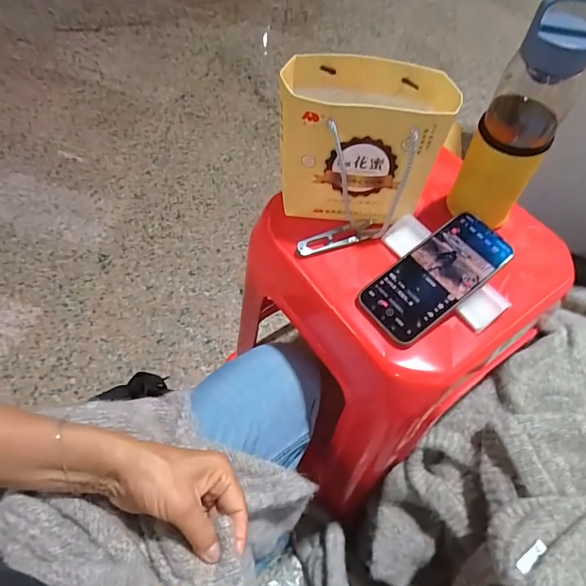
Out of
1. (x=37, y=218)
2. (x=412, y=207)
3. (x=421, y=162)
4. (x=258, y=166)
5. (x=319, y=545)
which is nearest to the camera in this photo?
(x=421, y=162)

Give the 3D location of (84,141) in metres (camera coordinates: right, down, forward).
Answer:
(-0.563, -0.409, 1.207)

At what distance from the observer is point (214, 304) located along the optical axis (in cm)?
98.8

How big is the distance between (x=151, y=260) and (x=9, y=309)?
305 mm

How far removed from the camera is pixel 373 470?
57.8 cm

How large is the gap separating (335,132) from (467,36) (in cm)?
152.4

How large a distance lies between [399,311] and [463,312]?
71 millimetres

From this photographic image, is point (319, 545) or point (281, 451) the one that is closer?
point (281, 451)

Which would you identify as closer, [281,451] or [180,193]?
[281,451]

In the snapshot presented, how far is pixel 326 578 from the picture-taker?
628mm

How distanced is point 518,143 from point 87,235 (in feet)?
3.20

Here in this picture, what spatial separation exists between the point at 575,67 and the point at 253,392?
1.478 feet

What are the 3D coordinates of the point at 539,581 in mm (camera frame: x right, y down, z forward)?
(236, 277, 379)

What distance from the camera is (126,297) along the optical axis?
986 mm

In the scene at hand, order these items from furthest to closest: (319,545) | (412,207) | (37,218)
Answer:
(37,218), (319,545), (412,207)

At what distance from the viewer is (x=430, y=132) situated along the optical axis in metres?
0.40

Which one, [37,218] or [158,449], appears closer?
[158,449]

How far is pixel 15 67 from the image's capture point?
52.65 inches

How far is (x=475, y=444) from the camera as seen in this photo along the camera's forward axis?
0.53 meters

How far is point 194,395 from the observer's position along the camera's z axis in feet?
1.62

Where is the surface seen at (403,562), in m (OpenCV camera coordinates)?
(0.155, 0.375, 0.564)

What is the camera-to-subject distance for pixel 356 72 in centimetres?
42.7

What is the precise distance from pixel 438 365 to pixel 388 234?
0.517 feet
